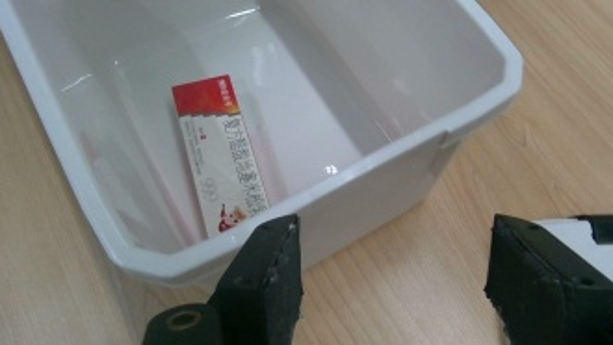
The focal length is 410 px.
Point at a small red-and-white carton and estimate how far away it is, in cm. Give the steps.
Location: (221, 153)
Opposite edges: (190, 161), (250, 146)
Apparent span = √((250 − 190)² + (161 − 146)²) = 62 px
True span ≈ 3.8 cm
Distance = focal length × true span ÷ apparent span = 410 × 3.8 ÷ 62 = 25.1 cm
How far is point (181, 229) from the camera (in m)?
0.264
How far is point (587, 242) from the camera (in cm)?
25.7
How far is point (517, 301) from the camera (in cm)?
8.7
